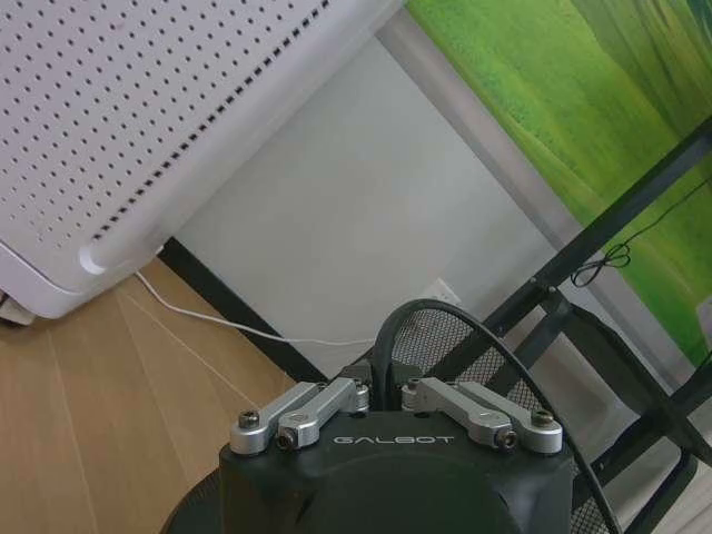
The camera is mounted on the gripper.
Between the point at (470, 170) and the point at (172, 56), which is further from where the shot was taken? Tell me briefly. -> Looks like the point at (470, 170).
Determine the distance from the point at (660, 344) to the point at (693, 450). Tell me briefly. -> Looks like 31.4 cm.
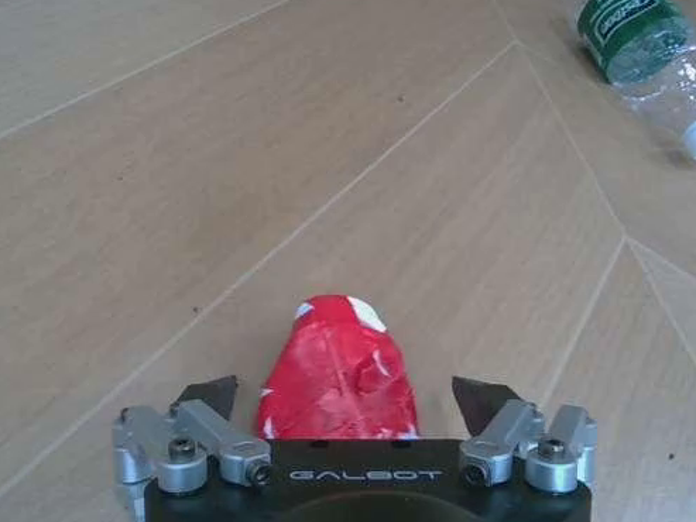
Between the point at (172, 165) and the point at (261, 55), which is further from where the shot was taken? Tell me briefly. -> Looks like the point at (261, 55).
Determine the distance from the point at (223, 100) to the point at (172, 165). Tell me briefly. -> Looks like 6.2 cm.
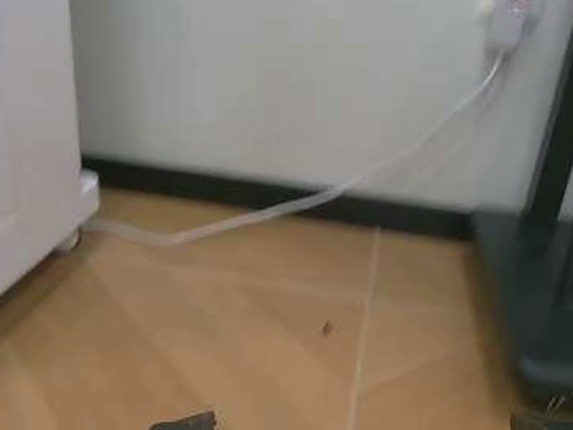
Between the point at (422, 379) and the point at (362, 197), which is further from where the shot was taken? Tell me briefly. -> Looks like the point at (362, 197).
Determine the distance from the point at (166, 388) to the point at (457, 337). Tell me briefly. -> Looks like 34.9 cm.
